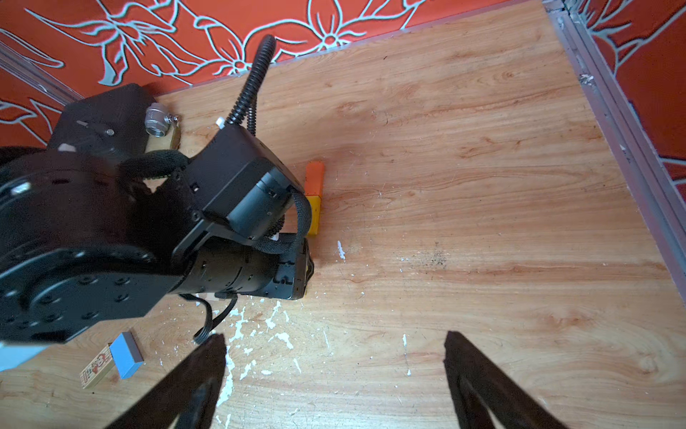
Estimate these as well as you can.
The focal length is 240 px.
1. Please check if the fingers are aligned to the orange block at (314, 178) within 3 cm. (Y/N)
N.
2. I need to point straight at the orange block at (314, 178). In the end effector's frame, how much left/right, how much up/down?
Left 3.9 cm and down 5.2 cm.
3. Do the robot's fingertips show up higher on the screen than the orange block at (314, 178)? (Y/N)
N.
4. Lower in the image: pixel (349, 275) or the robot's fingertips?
The robot's fingertips.
